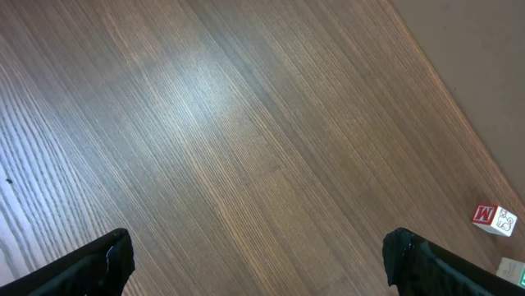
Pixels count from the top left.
Prompt: Looking at the image, how far left or right of the fingertips is the cube at pixel (x=493, y=218)? (Unit: inches) Number only. Count right as positive.
Response: +12.0

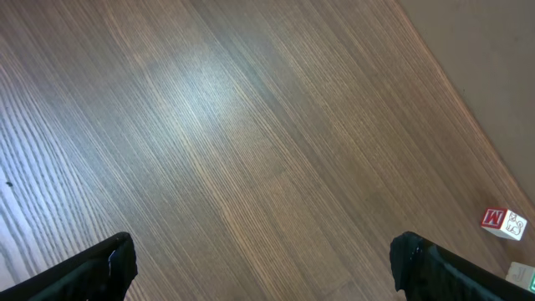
Prompt: Looking at the image, how far left or right of the fingertips is the cube at pixel (x=502, y=221)? (Unit: inches) Number only. Positive means right.
Response: +12.0

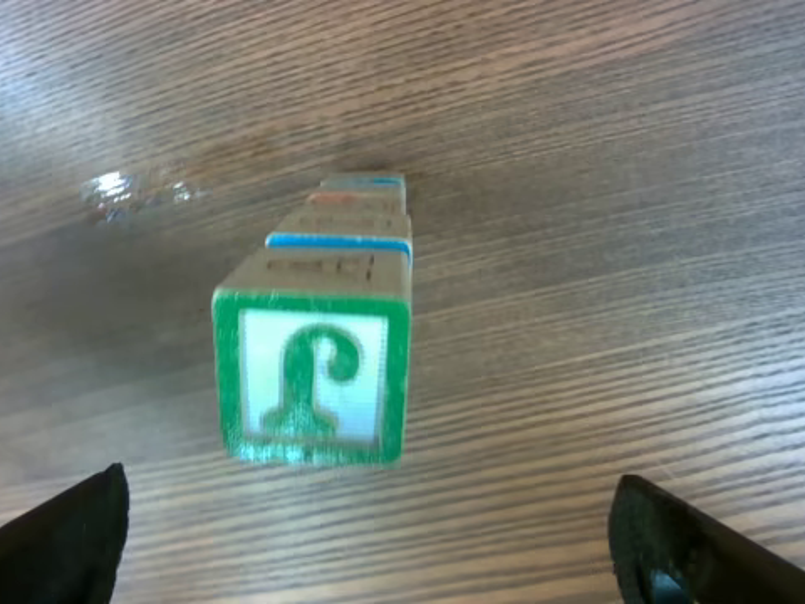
Prompt: Looking at the image, how far left or right of the fingertips is the green-faced cube at pixel (x=312, y=304)? (Unit: inches) Number only. Count right as positive.
Response: -0.3

